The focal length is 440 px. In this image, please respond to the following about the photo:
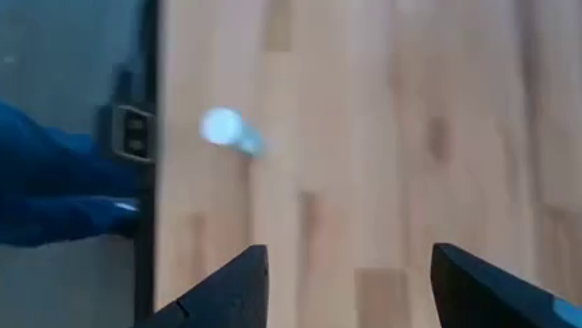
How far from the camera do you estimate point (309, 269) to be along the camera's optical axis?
0.35m

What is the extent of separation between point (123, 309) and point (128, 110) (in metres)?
1.11

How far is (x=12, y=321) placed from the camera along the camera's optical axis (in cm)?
143.3

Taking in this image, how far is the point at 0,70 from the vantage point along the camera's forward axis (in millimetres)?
1573

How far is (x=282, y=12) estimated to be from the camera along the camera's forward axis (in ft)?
1.29

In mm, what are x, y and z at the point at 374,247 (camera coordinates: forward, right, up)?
(337, 66, -66)

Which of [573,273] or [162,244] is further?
[162,244]

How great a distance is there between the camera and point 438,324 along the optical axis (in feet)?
1.03

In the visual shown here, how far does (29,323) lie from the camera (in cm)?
141.1

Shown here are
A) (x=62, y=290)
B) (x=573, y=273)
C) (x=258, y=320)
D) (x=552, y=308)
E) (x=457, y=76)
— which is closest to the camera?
(x=552, y=308)

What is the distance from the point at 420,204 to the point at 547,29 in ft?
0.54

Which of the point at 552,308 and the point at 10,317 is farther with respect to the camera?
the point at 10,317

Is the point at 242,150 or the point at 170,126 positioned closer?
the point at 242,150

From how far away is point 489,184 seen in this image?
0.32 m

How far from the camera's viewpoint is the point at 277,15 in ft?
1.30

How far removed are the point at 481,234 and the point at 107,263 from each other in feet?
4.18

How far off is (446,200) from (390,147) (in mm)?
59

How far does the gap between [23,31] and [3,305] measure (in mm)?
929

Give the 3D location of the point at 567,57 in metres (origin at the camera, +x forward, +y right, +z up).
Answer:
(0.316, 0.206, 0.079)

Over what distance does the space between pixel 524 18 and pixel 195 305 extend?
35.2cm

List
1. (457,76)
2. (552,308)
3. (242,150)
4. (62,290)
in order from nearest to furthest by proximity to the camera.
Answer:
(552,308) → (457,76) → (242,150) → (62,290)

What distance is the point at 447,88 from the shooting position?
13.38 inches

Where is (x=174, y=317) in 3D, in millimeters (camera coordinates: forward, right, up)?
(68, -18, -24)
